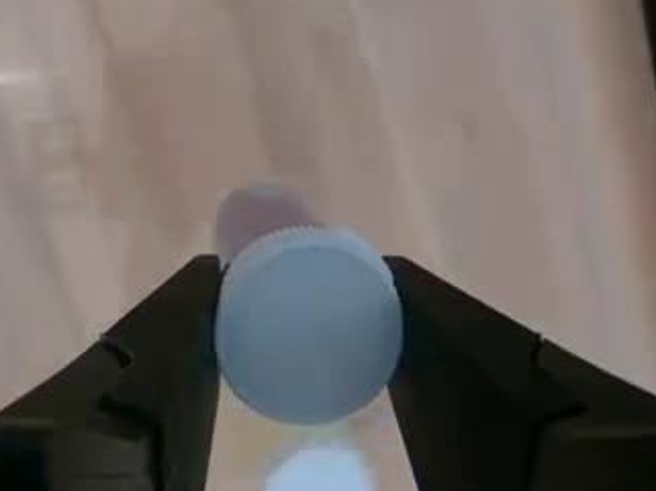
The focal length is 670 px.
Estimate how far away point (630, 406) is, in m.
0.061
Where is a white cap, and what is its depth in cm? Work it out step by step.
Pixel: (307, 332)
Edges: (309, 228), (309, 424)
Span in pixels = 424 − 228 = 196 px
Real span ≈ 2.8 cm
Depth = focal length × real span ÷ span in pixels = 670 × 2.8 ÷ 196 = 9.6 cm
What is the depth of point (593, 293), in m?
0.226
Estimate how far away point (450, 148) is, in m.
0.212
